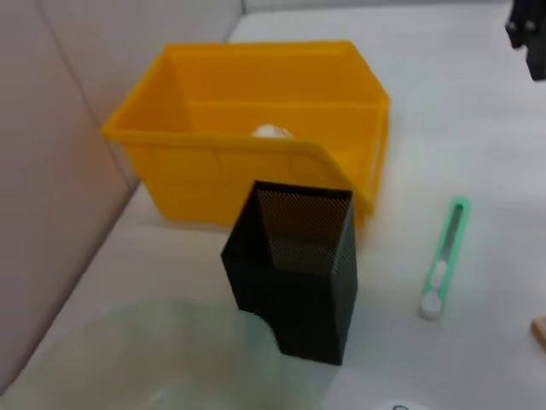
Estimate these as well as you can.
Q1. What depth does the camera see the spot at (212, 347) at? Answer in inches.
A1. about 14.6 inches

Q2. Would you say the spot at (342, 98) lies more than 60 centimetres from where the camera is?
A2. no

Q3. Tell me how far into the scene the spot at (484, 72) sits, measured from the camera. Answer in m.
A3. about 0.599 metres

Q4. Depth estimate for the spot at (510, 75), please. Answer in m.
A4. about 0.586 metres

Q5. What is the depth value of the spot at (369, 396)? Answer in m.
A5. about 0.362 metres

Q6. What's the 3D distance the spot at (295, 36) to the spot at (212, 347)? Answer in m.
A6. about 0.507 metres

